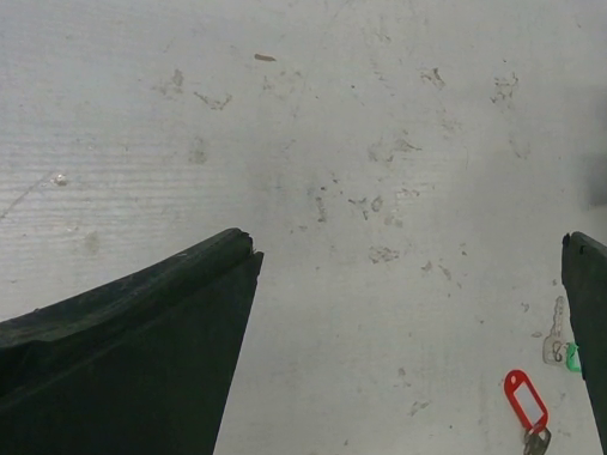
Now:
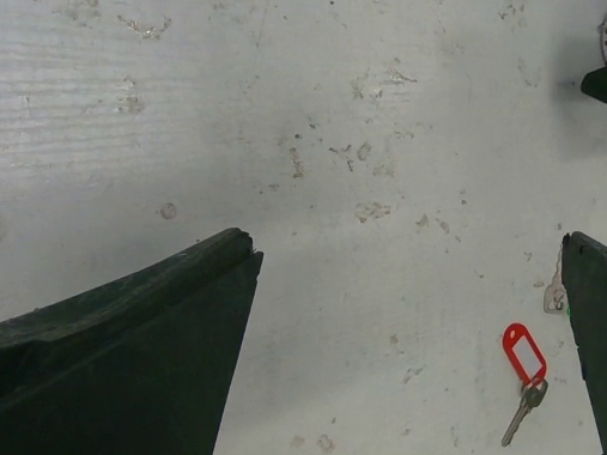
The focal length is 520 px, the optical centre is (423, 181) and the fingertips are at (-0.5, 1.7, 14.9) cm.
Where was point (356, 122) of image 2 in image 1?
[370, 180]
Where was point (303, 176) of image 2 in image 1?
[326, 221]
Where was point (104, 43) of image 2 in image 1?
[183, 111]
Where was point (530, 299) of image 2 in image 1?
[530, 349]
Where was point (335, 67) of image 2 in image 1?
[355, 136]
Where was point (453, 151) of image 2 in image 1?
[453, 209]
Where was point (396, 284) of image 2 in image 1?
[404, 321]
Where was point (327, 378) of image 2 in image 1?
[341, 401]
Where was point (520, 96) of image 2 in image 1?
[511, 165]
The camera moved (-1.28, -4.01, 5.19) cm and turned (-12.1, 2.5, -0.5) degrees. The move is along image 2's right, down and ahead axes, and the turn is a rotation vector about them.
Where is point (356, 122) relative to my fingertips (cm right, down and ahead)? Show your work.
Match in image 1: (370, 180)
Lens distortion: small
Without the rotation = (370, 180) rotated by (12.1, -2.5, 0.5) degrees = (346, 68)
Shift in y = 68 - 122 = -54 px
Pixels from centre = 68 - 181 = -113 px
Depth = (focal length * move down - pixels from centre * move ahead) / shift = (520 * (-4.01) - (-113) * 5.19) / (-54) = (-2085.2 - (-586.47)) / (-54) = -1498.73 / (-54) = 27.8 cm
Right of the camera = (x - centre x) * depth / focal length = (356 - 423) * 27.8 / 520 = -3.6 cm
Down from the camera = (y - centre y) * depth / focal length = (122 - 181) * 27.8 / 520 = -3.2 cm
From the fingertips = (right, down, depth) - fingertips = (-3.6, -3.2, 27.8) - (-0.5, 1.7, 14.9) = (-3.1, -4.9, 12.9) cm
Would closing now pinch that exact spot? no
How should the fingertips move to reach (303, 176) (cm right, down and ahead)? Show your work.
Match in image 1: (326, 221)
Lens distortion: small
Without the rotation = (326, 221) rotated by (12.1, -2.5, 0.5) degrees = (302, 110)
Shift in y = 110 - 176 = -66 px
Pixels from centre = 110 - 181 = -71 px
Depth = (focal length * move down - pixels from centre * move ahead) / shift = (520 * (-4.01) - (-71) * 5.19) / (-66) = (-2085.2 - (-368.49)) / (-66) = -1716.71 / (-66) = 26.0 cm
Right of the camera = (x - centre x) * depth / focal length = (303 - 423) * 26.0 / 520 = -6.0 cm
Down from the camera = (y - centre y) * depth / focal length = (176 - 181) * 26.0 / 520 = -0.2 cm
From the fingertips = (right, down, depth) - fingertips = (-6.0, -0.2, 26.0) - (-0.5, 1.7, 14.9) = (-5.5, -1.9, 11.1) cm
Would closing now pinch that exact spot? no
